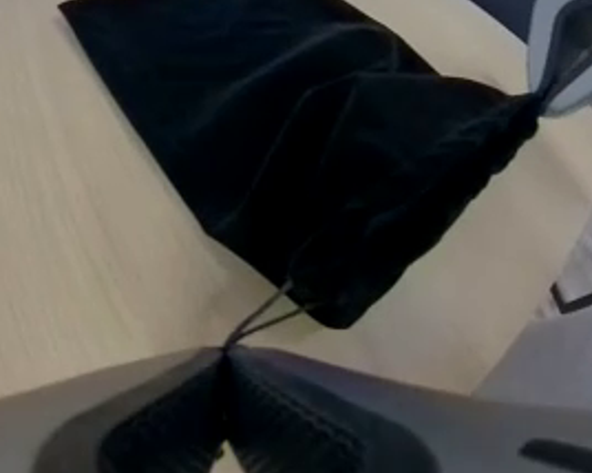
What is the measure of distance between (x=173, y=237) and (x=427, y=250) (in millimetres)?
140

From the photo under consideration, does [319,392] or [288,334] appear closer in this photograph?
[319,392]

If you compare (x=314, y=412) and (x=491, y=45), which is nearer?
(x=314, y=412)

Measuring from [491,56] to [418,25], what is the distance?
0.10m

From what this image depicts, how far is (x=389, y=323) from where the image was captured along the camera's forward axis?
0.17 m

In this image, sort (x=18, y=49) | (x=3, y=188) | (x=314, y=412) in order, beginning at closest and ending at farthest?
(x=314, y=412)
(x=3, y=188)
(x=18, y=49)

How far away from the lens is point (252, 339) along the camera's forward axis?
150 mm

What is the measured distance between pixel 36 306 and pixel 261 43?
234 millimetres

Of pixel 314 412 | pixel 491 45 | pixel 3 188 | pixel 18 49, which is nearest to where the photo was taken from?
pixel 314 412

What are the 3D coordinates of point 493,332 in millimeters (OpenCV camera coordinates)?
(114, 56, 187)

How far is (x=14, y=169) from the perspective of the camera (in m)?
0.14

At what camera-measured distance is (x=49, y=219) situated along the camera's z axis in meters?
0.14

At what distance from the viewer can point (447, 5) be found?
37.7cm

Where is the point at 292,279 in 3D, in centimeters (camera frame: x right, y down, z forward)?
(-0.1, 2.1, 16.4)

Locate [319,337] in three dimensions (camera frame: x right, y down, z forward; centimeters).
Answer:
(1.2, 4.7, 15.9)

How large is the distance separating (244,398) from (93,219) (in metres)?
0.12

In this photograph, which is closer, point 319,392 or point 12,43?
point 319,392

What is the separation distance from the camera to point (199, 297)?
0.15m

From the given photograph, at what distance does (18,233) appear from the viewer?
13.2 cm

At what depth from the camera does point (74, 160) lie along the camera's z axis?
15.6 centimetres

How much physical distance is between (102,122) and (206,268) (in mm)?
112

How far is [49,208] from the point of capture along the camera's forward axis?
0.14 metres

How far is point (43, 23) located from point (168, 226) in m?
0.23
